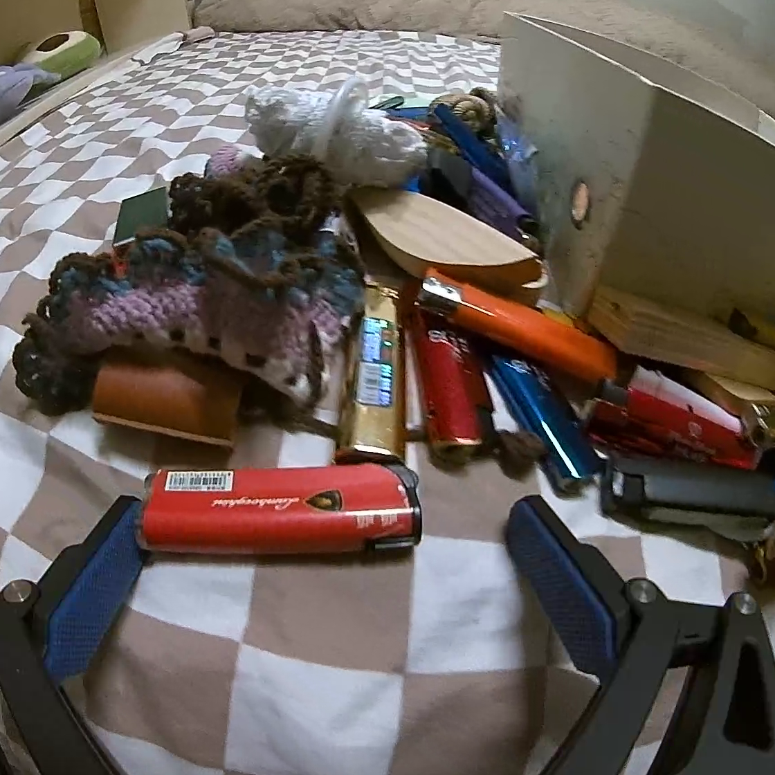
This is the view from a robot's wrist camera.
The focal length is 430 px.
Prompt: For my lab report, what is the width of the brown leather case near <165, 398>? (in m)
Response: A gripper closing on the brown leather case near <165, 398> needs an opening of about 0.024 metres.

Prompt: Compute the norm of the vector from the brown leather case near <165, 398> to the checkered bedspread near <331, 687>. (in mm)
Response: The brown leather case near <165, 398> and the checkered bedspread near <331, 687> sit about 88 millimetres from each other.

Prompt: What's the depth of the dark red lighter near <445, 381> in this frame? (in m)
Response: The range from the camera to the dark red lighter near <445, 381> is 0.132 metres.

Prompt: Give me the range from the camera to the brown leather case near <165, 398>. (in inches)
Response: From where the picture was taken, the brown leather case near <165, 398> is about 4.5 inches away.

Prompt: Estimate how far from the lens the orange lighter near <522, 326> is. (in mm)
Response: The orange lighter near <522, 326> sits 138 millimetres from the camera.

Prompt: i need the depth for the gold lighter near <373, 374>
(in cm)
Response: From the viewpoint of this photo, the gold lighter near <373, 374> is 12.8 centimetres away.

